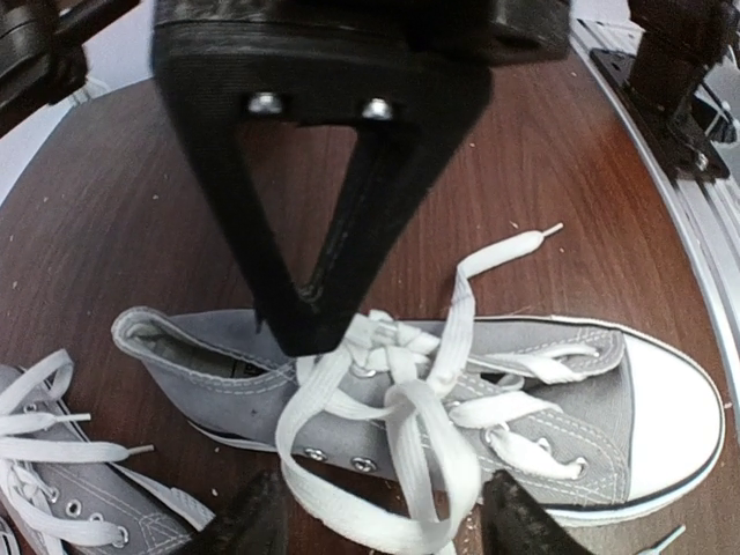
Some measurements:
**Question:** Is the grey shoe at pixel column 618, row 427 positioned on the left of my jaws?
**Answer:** No

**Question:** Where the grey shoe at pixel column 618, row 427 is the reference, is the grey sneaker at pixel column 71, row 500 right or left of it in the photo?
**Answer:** Left

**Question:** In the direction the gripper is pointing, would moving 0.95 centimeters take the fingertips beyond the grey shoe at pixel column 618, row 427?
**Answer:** No

